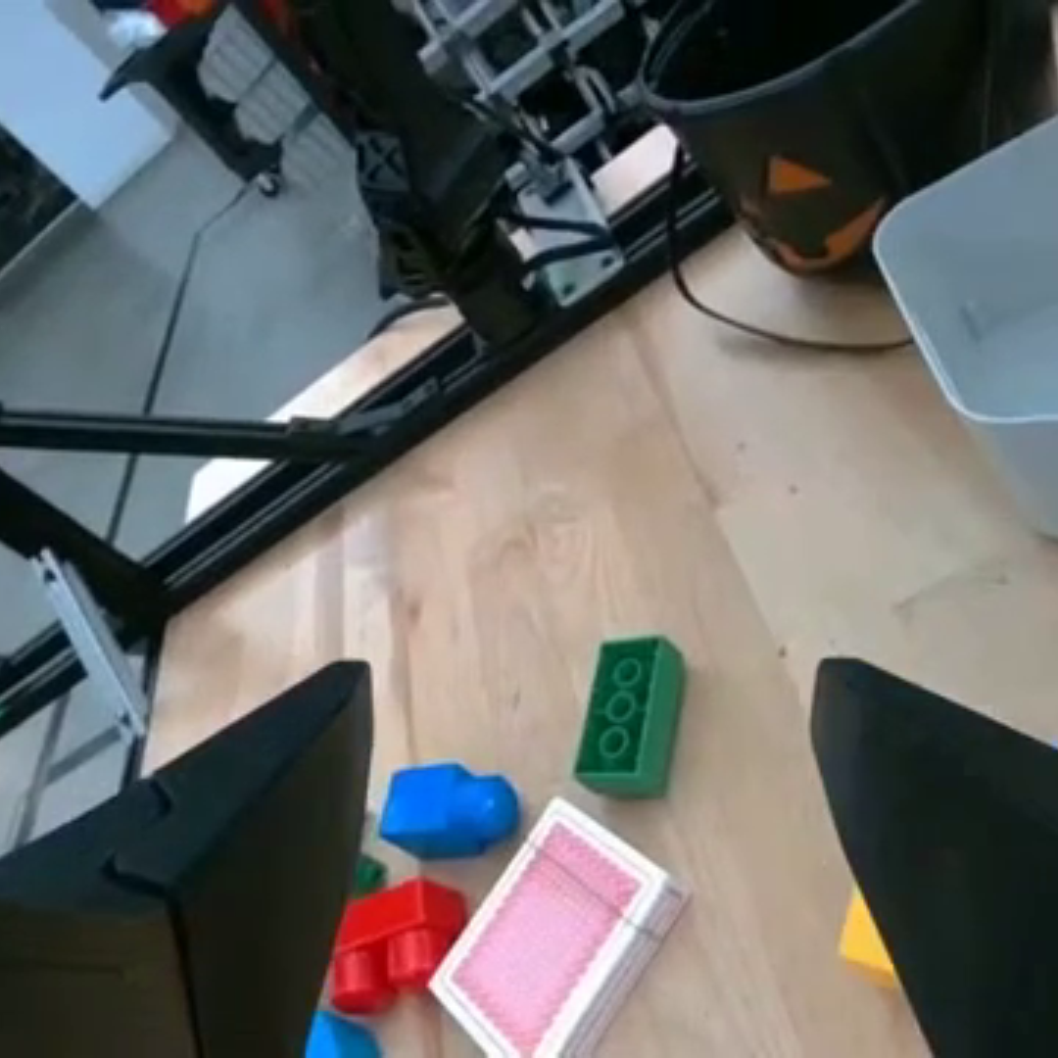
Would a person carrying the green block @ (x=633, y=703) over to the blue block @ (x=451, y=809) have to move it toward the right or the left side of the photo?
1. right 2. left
2
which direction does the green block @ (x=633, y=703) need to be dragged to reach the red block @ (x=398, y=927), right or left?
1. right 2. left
2
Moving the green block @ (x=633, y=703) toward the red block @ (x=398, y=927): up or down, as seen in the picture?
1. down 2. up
1
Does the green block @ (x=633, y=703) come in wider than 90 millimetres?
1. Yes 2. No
2
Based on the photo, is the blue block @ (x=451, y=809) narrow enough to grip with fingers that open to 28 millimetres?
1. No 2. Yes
1
